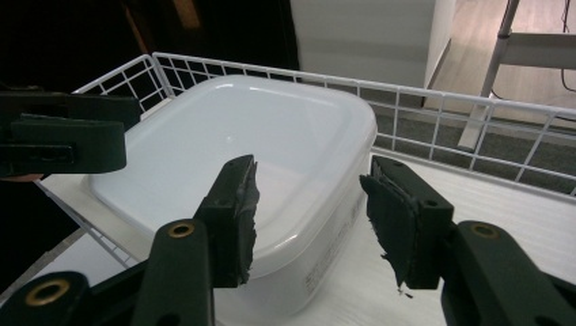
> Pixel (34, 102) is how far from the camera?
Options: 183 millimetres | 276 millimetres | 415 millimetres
183 millimetres
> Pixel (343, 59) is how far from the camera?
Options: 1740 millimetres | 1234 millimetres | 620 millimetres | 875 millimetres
1740 millimetres
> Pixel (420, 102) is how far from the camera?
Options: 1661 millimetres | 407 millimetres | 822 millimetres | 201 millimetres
1661 millimetres
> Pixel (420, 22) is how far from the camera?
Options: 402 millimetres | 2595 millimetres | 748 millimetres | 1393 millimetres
1393 millimetres
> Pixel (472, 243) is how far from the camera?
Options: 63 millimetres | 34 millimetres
63 millimetres
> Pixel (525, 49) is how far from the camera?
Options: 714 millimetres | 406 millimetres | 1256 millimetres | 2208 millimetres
1256 millimetres
